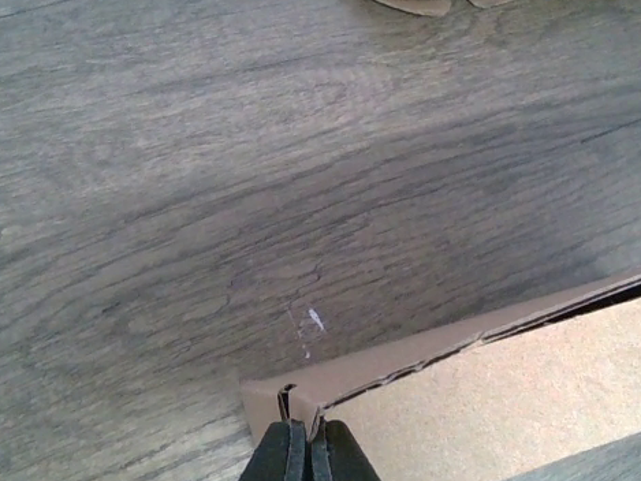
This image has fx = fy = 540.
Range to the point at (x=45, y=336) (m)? ~0.232 m
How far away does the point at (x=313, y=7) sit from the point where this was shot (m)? ~0.317 m
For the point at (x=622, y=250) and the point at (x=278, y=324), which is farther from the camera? The point at (x=622, y=250)
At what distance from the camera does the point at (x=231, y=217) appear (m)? ~0.264 m
